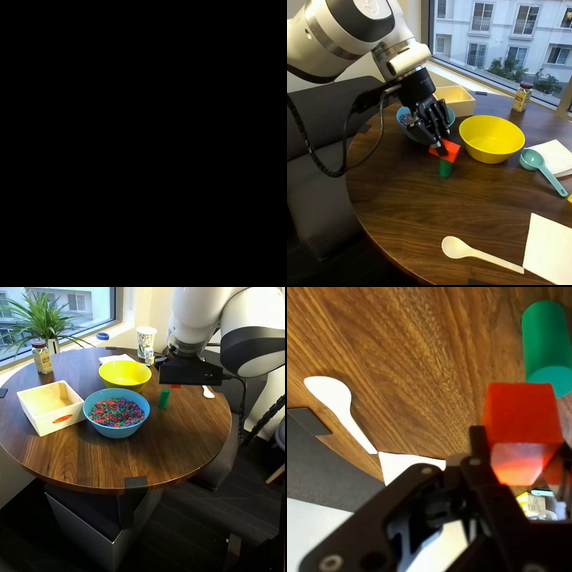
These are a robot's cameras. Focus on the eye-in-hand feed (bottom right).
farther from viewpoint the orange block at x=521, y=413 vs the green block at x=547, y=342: the green block
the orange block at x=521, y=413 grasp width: 3 centimetres
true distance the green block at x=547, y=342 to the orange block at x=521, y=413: 7 centimetres
